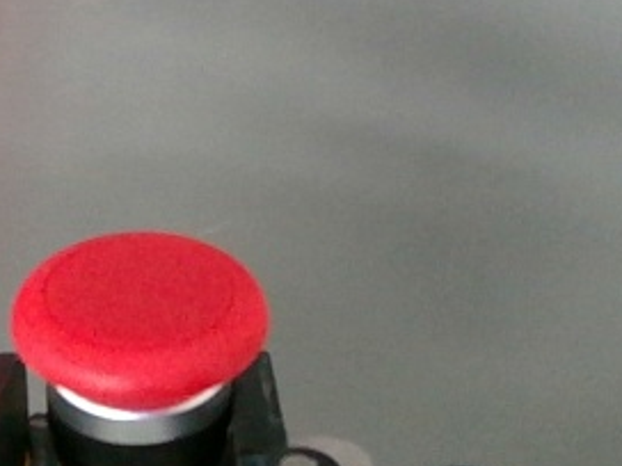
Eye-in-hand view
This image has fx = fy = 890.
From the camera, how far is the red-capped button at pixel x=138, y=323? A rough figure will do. 5 in
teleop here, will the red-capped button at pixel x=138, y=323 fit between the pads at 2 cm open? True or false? false
